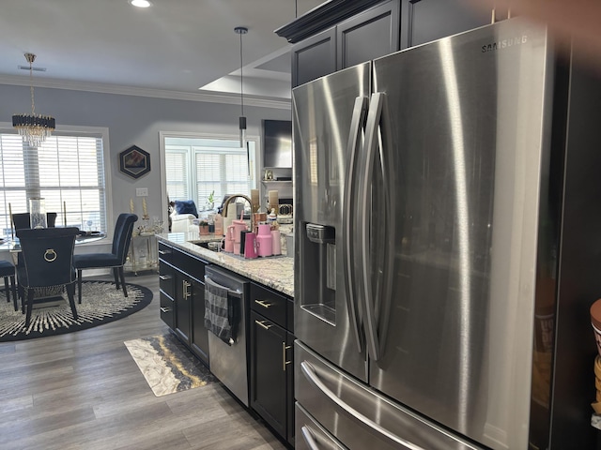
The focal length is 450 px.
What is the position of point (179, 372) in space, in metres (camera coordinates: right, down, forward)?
(-0.87, 1.07, 3.28)

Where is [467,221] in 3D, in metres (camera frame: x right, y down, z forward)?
(0.42, -0.01, 1.14)

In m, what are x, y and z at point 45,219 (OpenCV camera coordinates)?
(-2.83, -0.06, 5.05)

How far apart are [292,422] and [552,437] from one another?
1.33 meters

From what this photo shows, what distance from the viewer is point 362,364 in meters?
1.54

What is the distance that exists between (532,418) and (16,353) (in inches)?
151

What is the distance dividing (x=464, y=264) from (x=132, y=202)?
639cm

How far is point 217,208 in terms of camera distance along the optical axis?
10758 mm

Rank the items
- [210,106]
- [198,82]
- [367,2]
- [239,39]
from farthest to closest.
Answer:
1. [210,106]
2. [198,82]
3. [239,39]
4. [367,2]

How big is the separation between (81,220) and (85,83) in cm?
191

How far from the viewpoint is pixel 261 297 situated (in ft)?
7.64

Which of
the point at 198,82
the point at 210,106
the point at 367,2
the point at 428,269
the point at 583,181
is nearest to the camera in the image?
the point at 583,181

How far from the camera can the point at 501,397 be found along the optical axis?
1101mm

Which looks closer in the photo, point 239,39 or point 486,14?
point 486,14

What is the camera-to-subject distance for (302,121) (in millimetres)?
1742

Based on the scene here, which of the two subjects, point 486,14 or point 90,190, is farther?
point 90,190

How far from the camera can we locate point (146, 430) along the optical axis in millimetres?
2535

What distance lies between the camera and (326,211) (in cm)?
164

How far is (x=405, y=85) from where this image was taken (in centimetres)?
127

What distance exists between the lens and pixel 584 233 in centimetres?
106

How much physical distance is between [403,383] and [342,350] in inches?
12.4

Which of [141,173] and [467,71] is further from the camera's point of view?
[141,173]

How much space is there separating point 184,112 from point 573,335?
22.4ft
